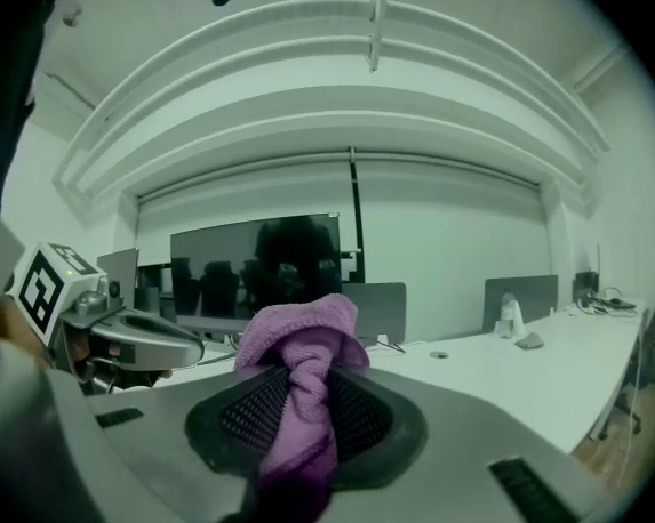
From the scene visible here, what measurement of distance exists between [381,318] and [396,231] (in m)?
0.524

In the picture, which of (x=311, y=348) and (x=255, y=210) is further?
(x=255, y=210)

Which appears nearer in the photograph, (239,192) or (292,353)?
(292,353)

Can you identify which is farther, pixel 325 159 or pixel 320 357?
pixel 325 159

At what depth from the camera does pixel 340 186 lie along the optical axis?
0.951 m

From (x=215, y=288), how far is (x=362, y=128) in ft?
3.277

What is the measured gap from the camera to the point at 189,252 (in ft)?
1.608

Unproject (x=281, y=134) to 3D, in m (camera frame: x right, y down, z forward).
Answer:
(-0.223, -0.666, 0.773)

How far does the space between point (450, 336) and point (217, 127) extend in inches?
73.22

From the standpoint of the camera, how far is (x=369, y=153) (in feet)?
3.073

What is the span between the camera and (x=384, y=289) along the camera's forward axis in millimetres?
613

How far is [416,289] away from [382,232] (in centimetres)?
36.6

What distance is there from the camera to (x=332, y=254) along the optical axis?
48.0 centimetres

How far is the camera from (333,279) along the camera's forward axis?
0.478 metres

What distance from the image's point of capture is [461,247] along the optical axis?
91.7cm

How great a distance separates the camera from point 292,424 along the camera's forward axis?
0.079m

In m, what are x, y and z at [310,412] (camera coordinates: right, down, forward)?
(-0.009, 0.091, 0.082)

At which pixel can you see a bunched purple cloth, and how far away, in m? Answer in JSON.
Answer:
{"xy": [296, 352], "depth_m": 0.092}
